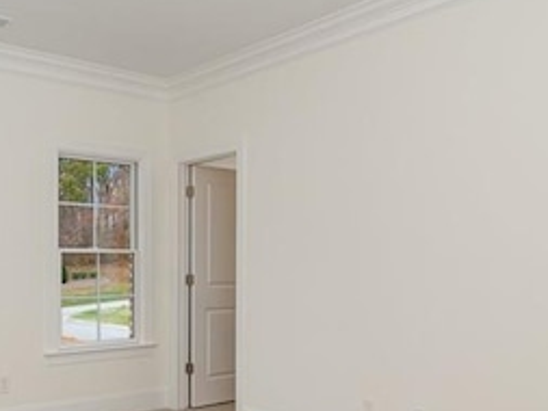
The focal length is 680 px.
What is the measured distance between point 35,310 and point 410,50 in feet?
9.85

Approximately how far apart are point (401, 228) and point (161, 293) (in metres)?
2.29

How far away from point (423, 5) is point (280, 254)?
1.74 meters

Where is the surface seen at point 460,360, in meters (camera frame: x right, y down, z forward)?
(0.95, 0.82, 3.72)

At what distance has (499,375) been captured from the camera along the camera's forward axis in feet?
11.7

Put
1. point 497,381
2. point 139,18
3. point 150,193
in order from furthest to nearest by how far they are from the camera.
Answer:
1. point 150,193
2. point 139,18
3. point 497,381

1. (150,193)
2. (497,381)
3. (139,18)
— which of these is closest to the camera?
(497,381)

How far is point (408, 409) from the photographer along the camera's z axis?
3915 mm

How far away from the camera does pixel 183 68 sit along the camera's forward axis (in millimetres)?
5305

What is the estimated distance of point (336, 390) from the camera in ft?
14.1

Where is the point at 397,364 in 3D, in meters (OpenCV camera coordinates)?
(0.68, 0.92, 3.99)

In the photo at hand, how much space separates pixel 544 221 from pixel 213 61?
265cm

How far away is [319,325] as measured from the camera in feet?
14.5

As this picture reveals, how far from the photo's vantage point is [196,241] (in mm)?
5606

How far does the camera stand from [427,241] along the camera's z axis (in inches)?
154

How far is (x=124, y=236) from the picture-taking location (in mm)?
5427

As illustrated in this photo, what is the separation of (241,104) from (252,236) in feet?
3.19

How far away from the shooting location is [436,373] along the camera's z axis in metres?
3.81

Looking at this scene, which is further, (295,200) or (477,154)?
(295,200)

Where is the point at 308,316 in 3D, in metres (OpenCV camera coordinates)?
(0.21, 0.73, 4.49)

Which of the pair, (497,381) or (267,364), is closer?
(497,381)

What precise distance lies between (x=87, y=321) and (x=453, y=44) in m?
3.17

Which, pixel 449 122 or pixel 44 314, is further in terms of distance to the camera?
pixel 44 314
